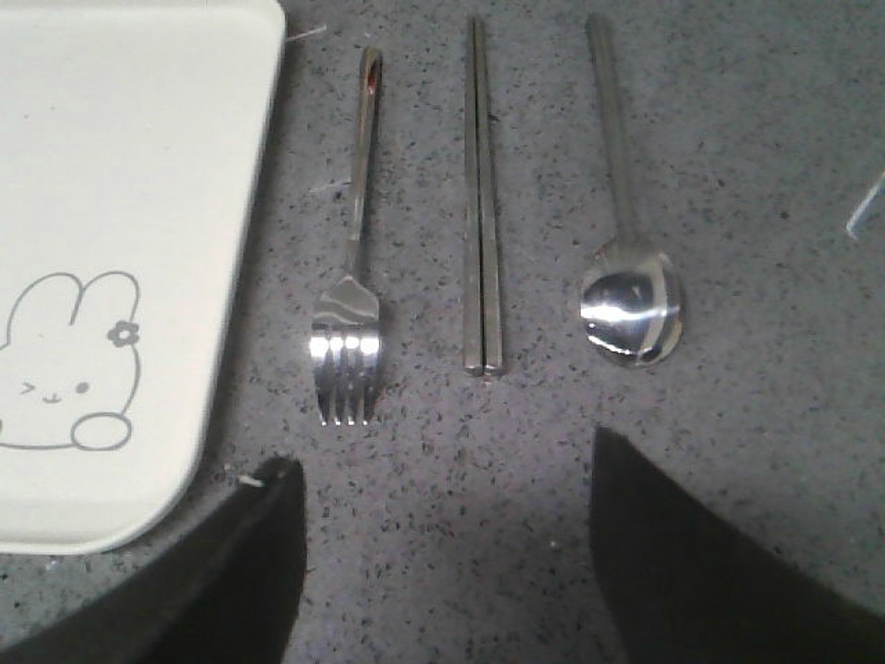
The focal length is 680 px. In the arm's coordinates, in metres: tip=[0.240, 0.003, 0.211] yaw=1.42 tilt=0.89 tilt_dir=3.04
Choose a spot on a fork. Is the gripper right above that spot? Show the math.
Fork: pixel (346, 338)
Where the gripper would land: (477, 597)
Offset right in the image ≈ -0.042 m
Offset up in the image ≈ 0.085 m
Image right, in the arm's axes = (cos(yaw), sin(yaw)) = (cos(1.42), sin(1.42)) = (0.150, 0.989)
Image up, in the arm's axes = (-sin(yaw), cos(yaw)) = (-0.989, 0.150)
Move = offset right × image right + offset up × image up = -0.042 × (0.150, 0.989) + 0.085 × (-0.989, 0.150) = (-0.090, -0.029) m
Goal = tip + move = (0.240, 0.003) + (-0.090, -0.029) = (0.150, -0.026) m
Distance to move = √((-0.090)² + (-0.029)²) = 0.095 m
Lined up (within 0.02 m)? 0.095 ≥ 0.02, so no
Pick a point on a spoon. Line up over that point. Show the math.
Spoon: pixel (631, 289)
Where the gripper would land: (477, 597)
Offset right in the image ≈ 0.061 m
Offset up in the image ≈ 0.105 m
Image right, in the arm's axes = (cos(yaw), sin(yaw)) = (cos(1.42), sin(1.42)) = (0.150, 0.989)
Image up, in the arm's axes = (-sin(yaw), cos(yaw)) = (-0.989, 0.150)
Move = offset right × image right + offset up × image up = 0.061 × (0.150, 0.989) + 0.105 × (-0.989, 0.150) = (-0.095, 0.076) m
Goal = tip + move = (0.240, 0.003) + (-0.095, 0.076) = (0.145, 0.079) m
Distance to move = √((-0.095)² + 0.076²) = 0.122 m
Already lined up (within 0.02 m)? 0.122 ≥ 0.02, so no
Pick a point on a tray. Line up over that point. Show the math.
Tray: pixel (136, 107)
Where the gripper would land: (477, 597)
Offset right in the image ≈ -0.145 m
Offset up in the image ≈ 0.209 m
Image right, in the arm's axes = (cos(yaw), sin(yaw)) = (cos(1.42), sin(1.42)) = (0.150, 0.989)
Image up, in the arm's axes = (-sin(yaw), cos(yaw)) = (-0.989, 0.150)
Move = offset right × image right + offset up × image up = -0.145 × (0.150, 0.989) + 0.209 × (-0.989, 0.150) = (-0.228, -0.112) m
Goal = tip + move = (0.240, 0.003) + (-0.228, -0.112) = (0.012, -0.109) m
Distance to move = √((-0.228)² + (-0.112)²) = 0.254 m
Already lined up (within 0.02 m)? 0.254 ≥ 0.02, so no
